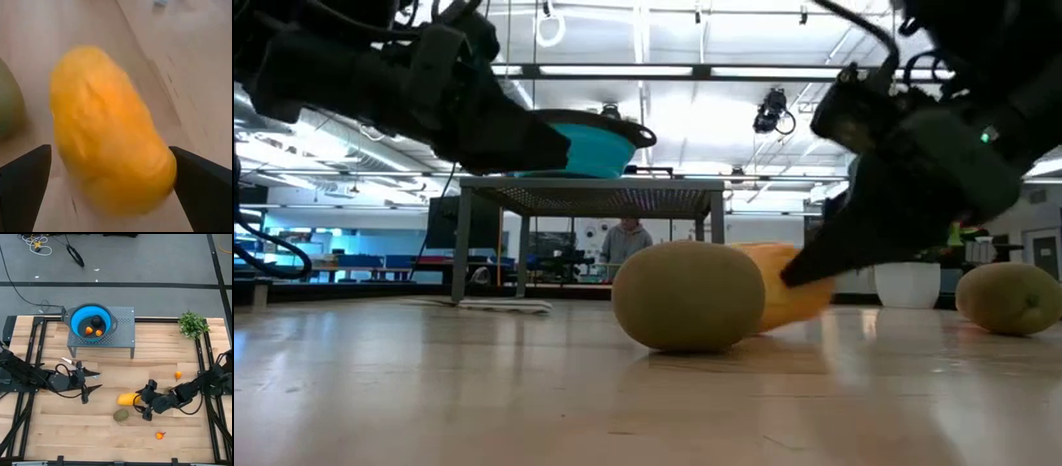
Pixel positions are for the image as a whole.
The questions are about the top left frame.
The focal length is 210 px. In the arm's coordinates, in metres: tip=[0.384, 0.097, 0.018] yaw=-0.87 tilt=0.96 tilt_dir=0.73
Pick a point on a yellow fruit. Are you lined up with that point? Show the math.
Yellow fruit: at (107, 129)
Spot straight below the gripper: (113, 152)
Error right in the image ≈ -0.003 m
Error up in the image ≈ -0.004 m
Image right, in the arm's axes = (cos(yaw), sin(yaw)) = (cos(-0.87), sin(-0.87)) = (0.645, -0.764)
Image up, in the arm's axes = (-sin(yaw), cos(yaw)) = (0.764, 0.645)
Move = error right × image right + error up × image up = -0.003 × (0.645, -0.764) + (-0.004) × (0.764, 0.645) = (-0.005, 0.000) m
Target = tip + move = (0.384, 0.097) + (-0.005, 0.000) = (0.379, 0.097) m
Length of the move = √((-0.005)² + 0.000²) = 0.005 m
Lined up (within 0.02 m)? 0.005 < 0.02, so yes
